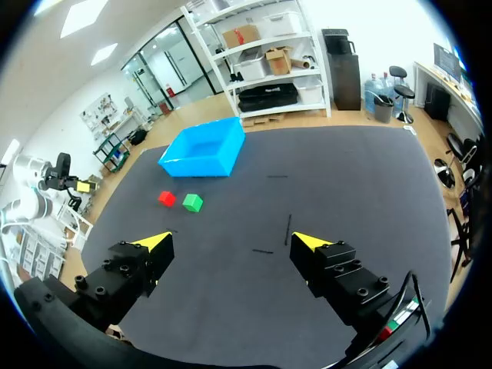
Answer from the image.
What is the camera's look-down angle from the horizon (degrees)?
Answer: 46 degrees
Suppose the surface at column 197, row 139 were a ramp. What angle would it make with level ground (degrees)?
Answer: 84 degrees
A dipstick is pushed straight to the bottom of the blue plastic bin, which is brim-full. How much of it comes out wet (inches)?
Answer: 2.8 in
